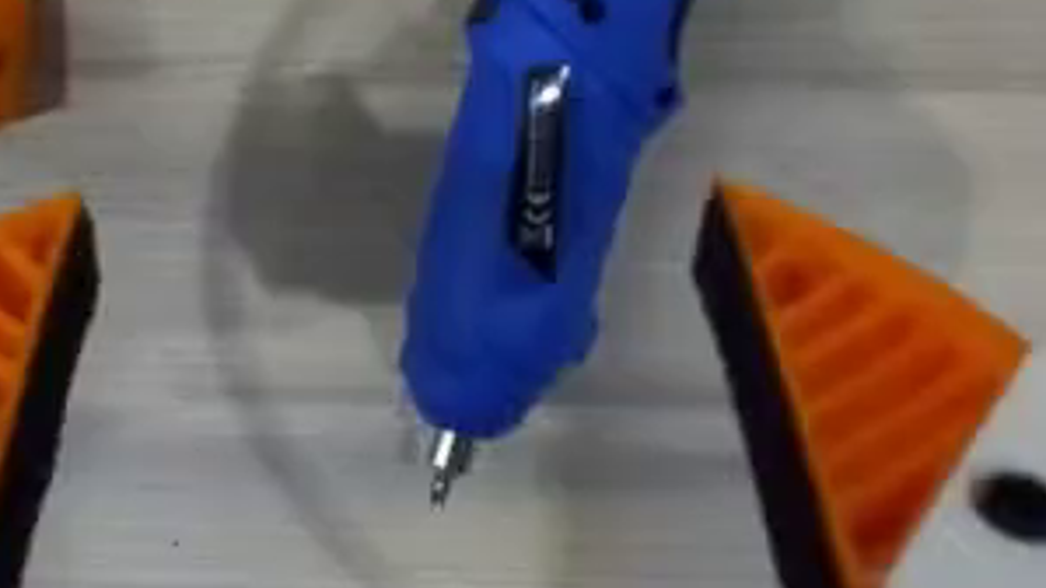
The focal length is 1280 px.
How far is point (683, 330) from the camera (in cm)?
35.0
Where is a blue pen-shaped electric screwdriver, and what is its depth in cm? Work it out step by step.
Pixel: (575, 47)
Endpoints: (467, 32), (677, 84)
Size in pixels = √((677 − 467)² + (84 − 32)²) = 216 px
True size ≈ 5.2 cm
Depth = focal length × true size / size in pixels = 1280 × 5.2 / 216 = 30.8 cm
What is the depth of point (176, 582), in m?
0.37
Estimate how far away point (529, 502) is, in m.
0.36
